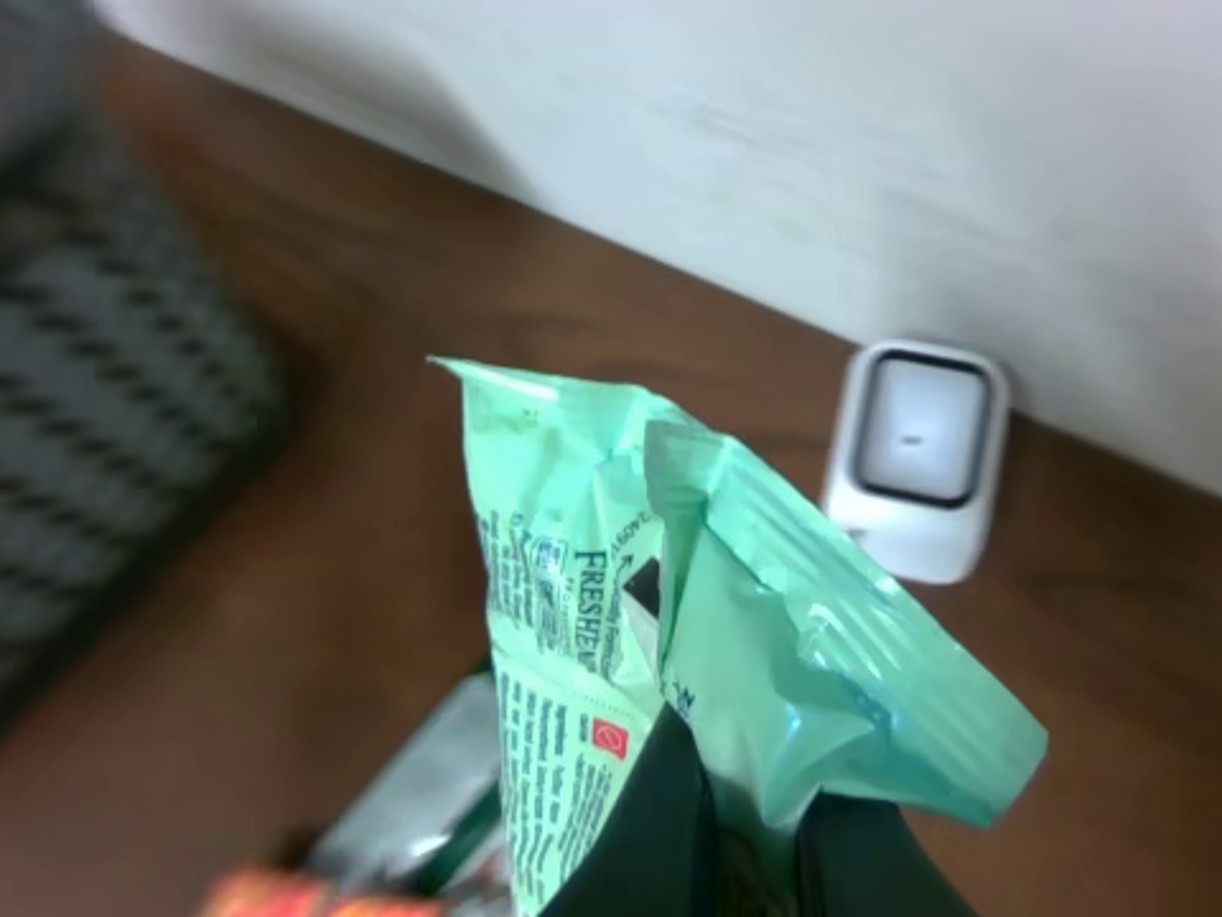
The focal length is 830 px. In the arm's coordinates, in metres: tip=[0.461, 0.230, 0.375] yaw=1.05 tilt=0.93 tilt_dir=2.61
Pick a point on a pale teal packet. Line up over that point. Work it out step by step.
Pale teal packet: at (833, 699)
Going straight down, the gripper lands at: (736, 758)
Error right in the picture ≈ 0.010 m
Error up in the picture ≈ 0.003 m
Picture right, in the arm's axes = (cos(yaw), sin(yaw)) = (cos(1.05), sin(1.05)) = (0.498, 0.867)
Picture up, in the arm's axes = (-sin(yaw), cos(yaw)) = (-0.867, 0.498)
Move = error right × picture right + error up × picture up = 0.010 × (0.498, 0.867) + 0.003 × (-0.867, 0.498) = (0.002, 0.010) m
Goal = tip + move = (0.461, 0.230) + (0.002, 0.010) = (0.463, 0.240) m
Distance to move = √(0.002² + 0.010²) = 0.010 m
Lined up before the move (within 0.02 m)? 0.010 < 0.02, so yes
